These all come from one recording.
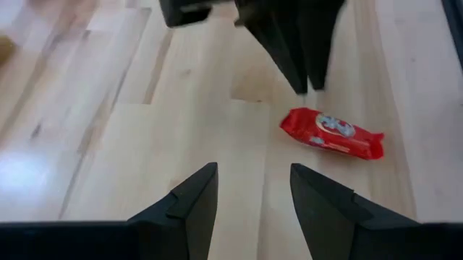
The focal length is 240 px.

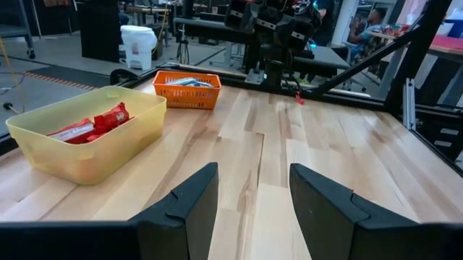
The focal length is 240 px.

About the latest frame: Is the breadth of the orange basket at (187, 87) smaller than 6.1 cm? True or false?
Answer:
false
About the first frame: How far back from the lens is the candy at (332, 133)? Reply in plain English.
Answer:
Along the camera's viewing axis, the candy at (332, 133) is 20.2 cm out.
